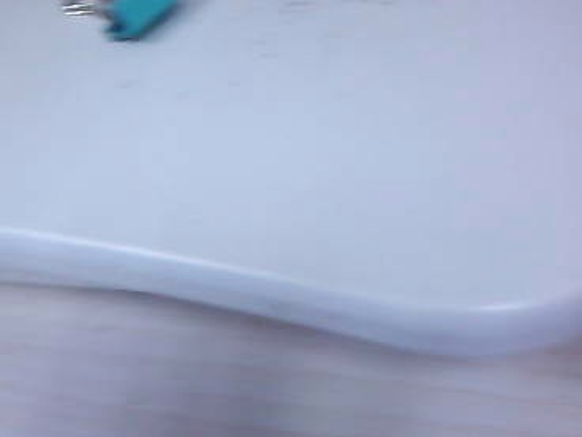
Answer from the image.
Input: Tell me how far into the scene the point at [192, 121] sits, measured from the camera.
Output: approx. 21.1 cm
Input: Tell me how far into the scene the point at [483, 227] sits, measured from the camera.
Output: approx. 16.8 cm
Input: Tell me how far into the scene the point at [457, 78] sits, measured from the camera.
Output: approx. 20.4 cm
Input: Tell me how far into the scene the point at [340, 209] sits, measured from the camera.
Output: approx. 17.8 cm
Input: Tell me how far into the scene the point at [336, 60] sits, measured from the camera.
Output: approx. 21.8 cm
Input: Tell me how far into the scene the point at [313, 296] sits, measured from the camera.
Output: approx. 16.4 cm
